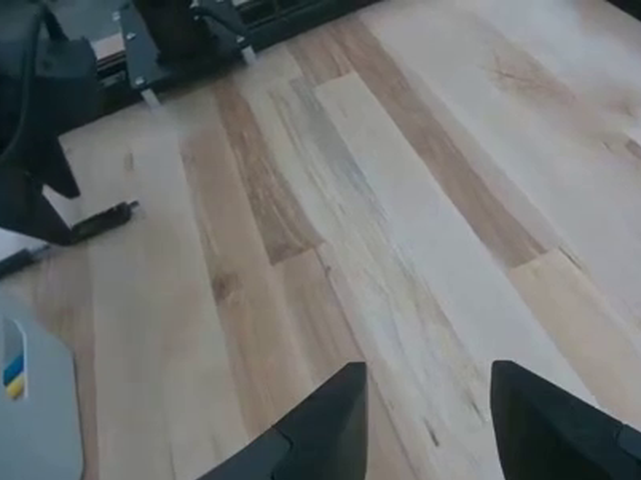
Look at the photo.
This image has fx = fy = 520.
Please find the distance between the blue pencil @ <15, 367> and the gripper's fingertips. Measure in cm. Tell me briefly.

29.1 cm from the fingertips.

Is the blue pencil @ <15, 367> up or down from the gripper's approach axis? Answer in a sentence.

Shift down.

